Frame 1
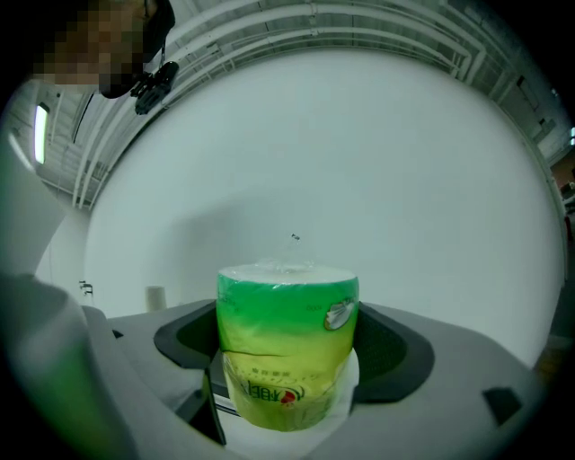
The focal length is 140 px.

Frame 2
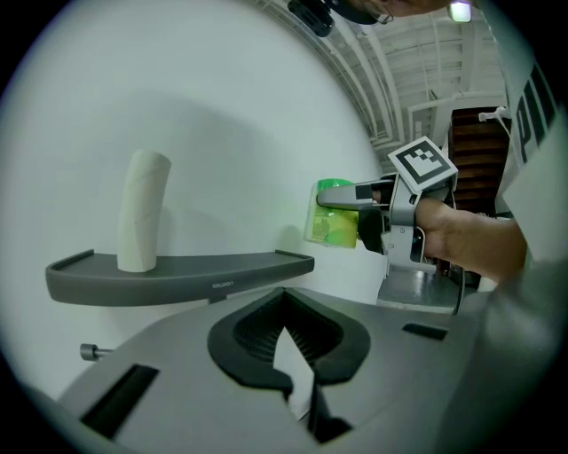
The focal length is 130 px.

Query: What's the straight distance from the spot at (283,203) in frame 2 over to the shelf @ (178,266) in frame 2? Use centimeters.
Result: 22.5
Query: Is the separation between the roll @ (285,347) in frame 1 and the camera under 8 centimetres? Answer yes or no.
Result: Yes
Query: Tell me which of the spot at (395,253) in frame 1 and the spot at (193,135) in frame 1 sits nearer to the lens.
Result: spot at (395,253) in frame 1
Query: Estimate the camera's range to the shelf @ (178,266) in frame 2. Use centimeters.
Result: 10.3
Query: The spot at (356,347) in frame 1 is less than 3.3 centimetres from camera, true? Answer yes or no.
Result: No
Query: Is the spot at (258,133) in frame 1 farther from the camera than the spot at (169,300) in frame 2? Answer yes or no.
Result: Yes
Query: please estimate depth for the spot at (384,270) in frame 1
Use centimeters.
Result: 16.0
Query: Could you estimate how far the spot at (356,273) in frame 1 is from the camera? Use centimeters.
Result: 16.9
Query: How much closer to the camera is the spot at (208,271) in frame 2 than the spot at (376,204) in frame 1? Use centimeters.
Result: 8.4
